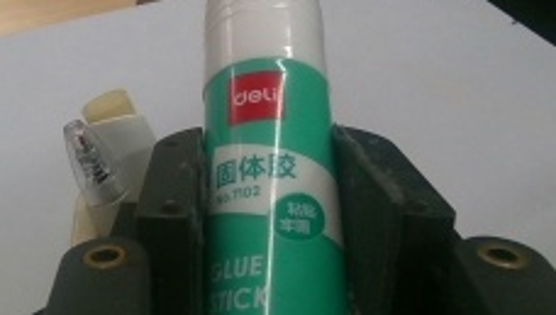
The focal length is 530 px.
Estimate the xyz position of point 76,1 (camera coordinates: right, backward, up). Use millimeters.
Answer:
(-148, -373, 115)

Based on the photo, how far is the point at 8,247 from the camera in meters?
0.211

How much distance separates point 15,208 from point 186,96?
11.7cm

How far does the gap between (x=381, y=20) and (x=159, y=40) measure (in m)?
0.179

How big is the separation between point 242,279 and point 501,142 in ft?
0.986

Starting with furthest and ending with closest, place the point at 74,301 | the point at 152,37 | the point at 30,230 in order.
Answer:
1. the point at 152,37
2. the point at 30,230
3. the point at 74,301

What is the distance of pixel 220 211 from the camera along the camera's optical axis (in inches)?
3.67

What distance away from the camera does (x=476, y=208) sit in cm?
30.2

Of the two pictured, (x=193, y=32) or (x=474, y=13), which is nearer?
(x=193, y=32)

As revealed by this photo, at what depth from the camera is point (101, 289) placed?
6.4 cm

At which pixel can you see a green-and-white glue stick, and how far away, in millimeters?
(271, 191), 93 millimeters

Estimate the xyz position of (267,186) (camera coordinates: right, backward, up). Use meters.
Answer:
(-0.002, -0.093, -0.005)

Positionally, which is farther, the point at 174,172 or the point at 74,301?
the point at 174,172

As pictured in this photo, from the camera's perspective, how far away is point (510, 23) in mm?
469

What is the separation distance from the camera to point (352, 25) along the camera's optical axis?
402mm

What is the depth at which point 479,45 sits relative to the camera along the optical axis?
16.92 inches

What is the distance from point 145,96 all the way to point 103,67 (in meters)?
0.034

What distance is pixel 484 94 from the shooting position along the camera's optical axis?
0.384 meters
